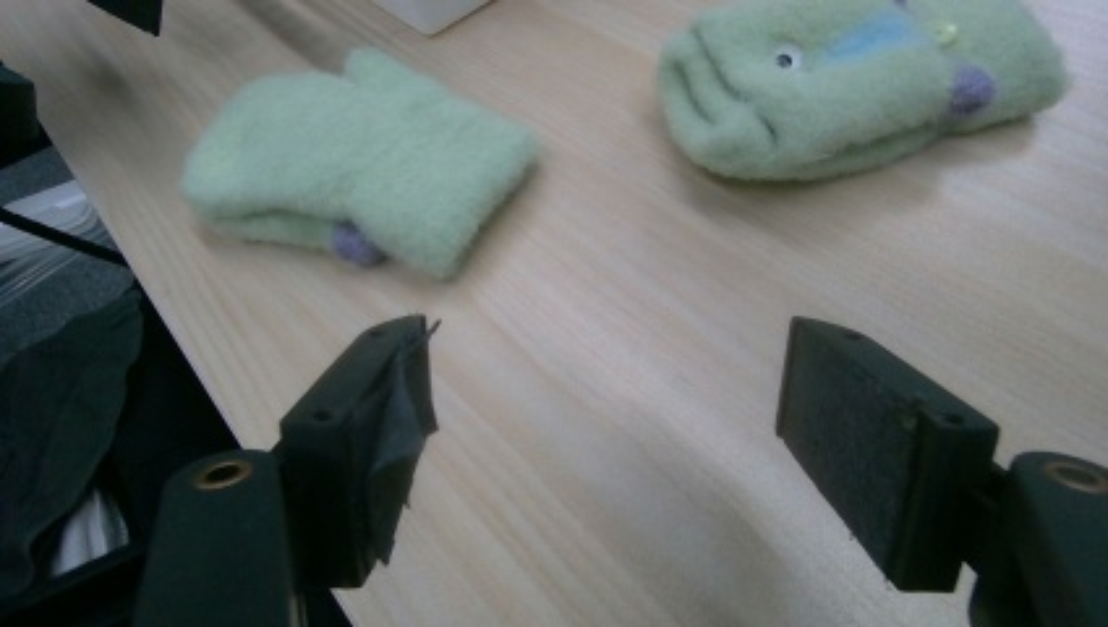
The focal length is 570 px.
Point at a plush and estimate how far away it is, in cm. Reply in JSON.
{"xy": [814, 87], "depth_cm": 15.6}
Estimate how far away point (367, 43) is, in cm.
24.9
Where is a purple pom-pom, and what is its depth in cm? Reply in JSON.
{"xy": [356, 249], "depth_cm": 17.4}
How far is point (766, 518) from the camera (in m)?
0.123
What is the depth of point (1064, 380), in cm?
13.0
